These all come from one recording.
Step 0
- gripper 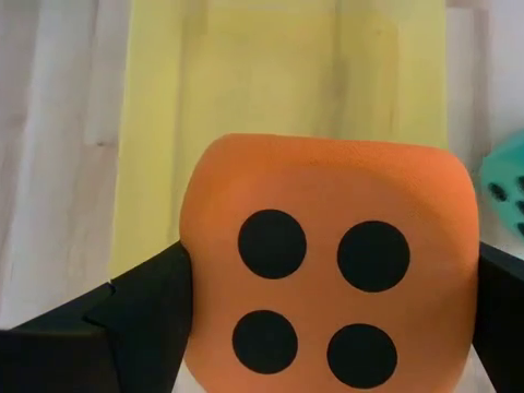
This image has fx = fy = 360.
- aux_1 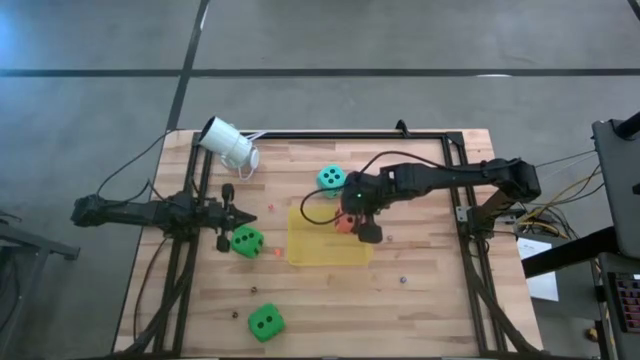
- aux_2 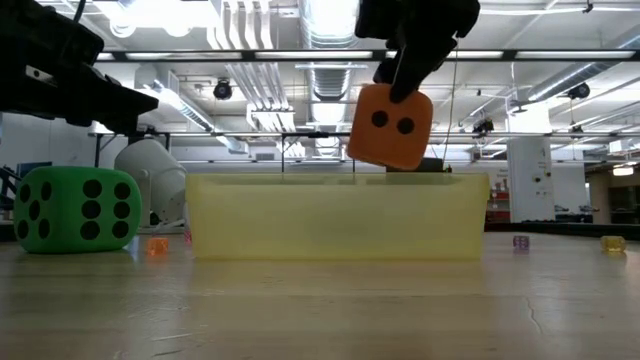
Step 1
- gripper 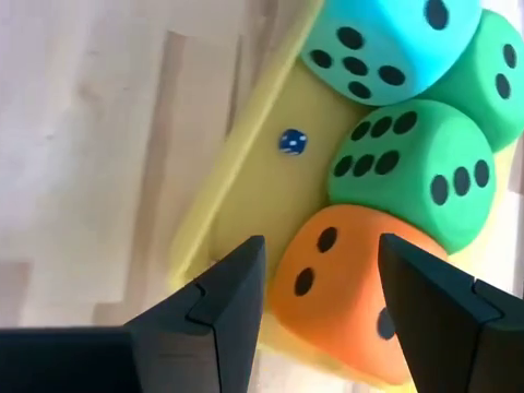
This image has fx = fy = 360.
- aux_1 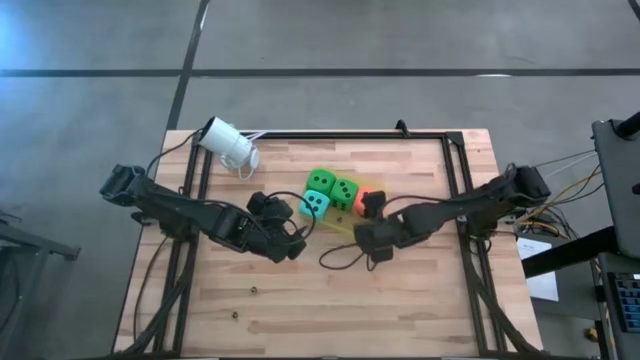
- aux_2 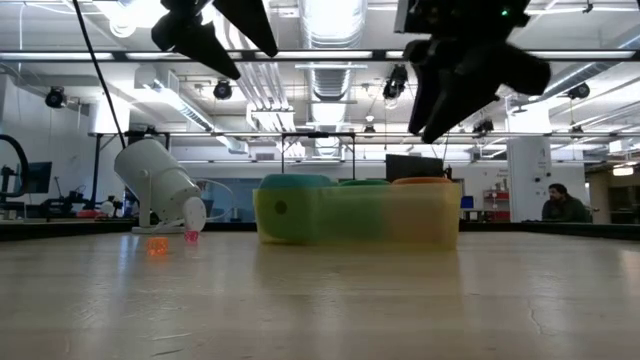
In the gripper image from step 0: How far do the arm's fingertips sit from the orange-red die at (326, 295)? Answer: ~0.023 m
